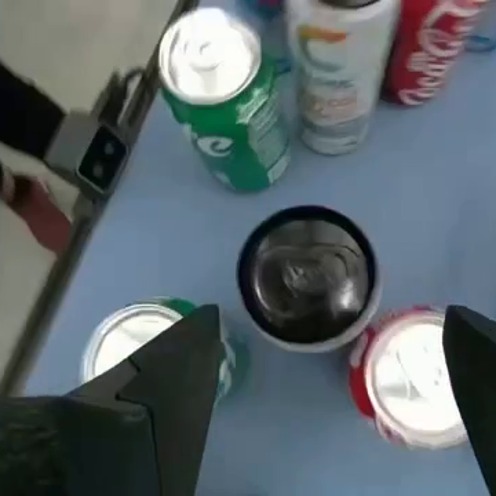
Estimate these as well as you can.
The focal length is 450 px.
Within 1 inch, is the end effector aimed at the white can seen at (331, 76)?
nope

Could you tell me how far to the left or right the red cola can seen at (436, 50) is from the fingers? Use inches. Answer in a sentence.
Measured sideways from the fingers, the position of the red cola can seen at (436, 50) is 3.1 inches to the right.

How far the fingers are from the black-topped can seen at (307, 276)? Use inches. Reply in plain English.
Distance from the fingertips to the black-topped can seen at (307, 276): 2.4 inches.

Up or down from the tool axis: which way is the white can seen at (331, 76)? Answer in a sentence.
In gripper coordinates, the vertical direction toward the white can seen at (331, 76) is up.

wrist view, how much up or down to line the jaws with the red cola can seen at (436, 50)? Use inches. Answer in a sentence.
In the tool frame, the up-or-down offset from the tool line to the red cola can seen at (436, 50) is 3.0 inches up.

